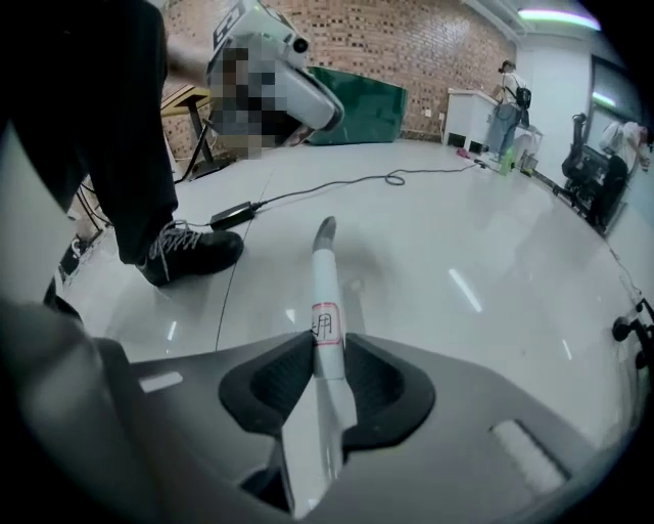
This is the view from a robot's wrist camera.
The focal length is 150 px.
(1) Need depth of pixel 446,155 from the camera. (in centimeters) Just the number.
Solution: 90.5
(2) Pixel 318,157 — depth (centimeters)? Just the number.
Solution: 79.1
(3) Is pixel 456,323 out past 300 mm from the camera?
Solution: No
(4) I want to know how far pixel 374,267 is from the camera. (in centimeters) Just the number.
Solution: 23.5
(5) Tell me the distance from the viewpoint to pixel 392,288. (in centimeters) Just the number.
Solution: 20.7
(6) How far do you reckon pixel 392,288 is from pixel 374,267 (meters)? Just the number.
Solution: 0.044
